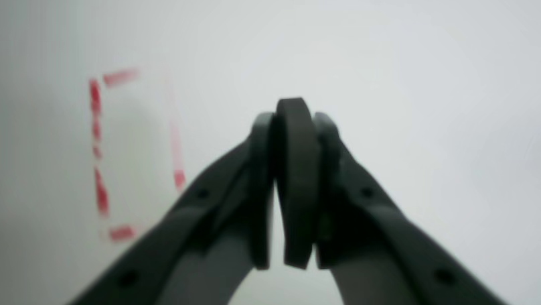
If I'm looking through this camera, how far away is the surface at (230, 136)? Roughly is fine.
34 centimetres
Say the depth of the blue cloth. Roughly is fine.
I can't find the blue cloth in this picture.
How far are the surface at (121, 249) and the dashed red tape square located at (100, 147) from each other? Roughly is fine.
11 centimetres
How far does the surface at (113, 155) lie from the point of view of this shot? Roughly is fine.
37 centimetres
